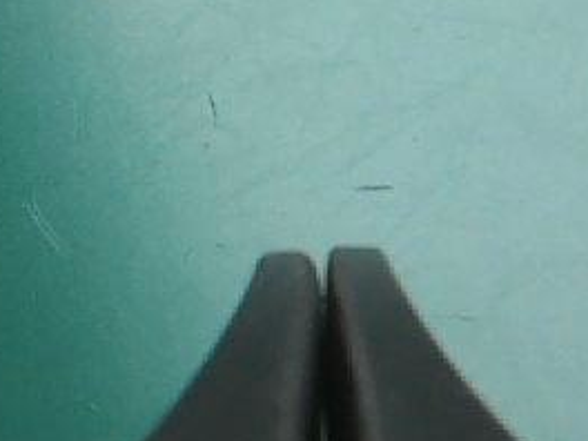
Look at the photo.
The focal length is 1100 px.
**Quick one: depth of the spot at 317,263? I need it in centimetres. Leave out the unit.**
29.0

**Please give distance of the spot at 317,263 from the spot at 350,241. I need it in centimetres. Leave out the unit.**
1.1

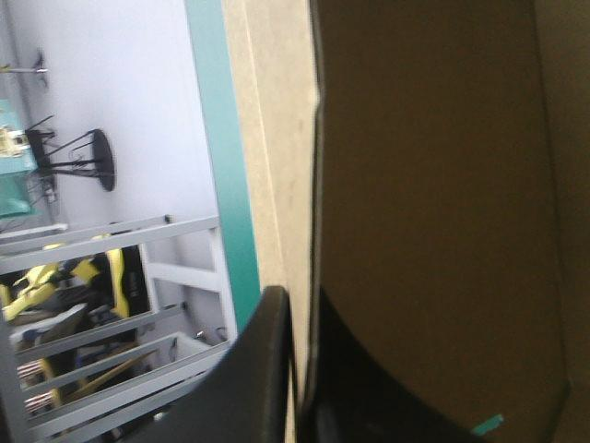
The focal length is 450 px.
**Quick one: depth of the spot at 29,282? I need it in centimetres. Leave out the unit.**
279.4

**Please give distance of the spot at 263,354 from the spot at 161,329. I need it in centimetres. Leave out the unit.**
297.3

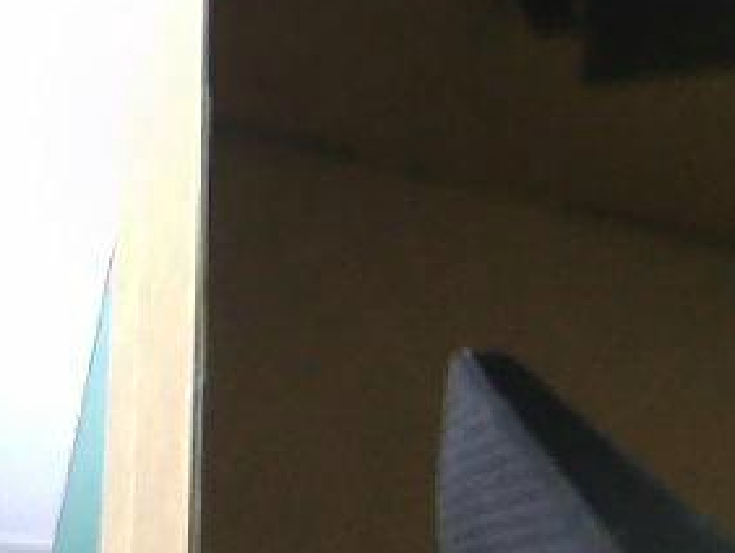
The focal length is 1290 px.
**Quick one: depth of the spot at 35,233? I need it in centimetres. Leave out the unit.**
246.5

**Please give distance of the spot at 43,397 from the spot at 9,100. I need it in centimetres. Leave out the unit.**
72.5

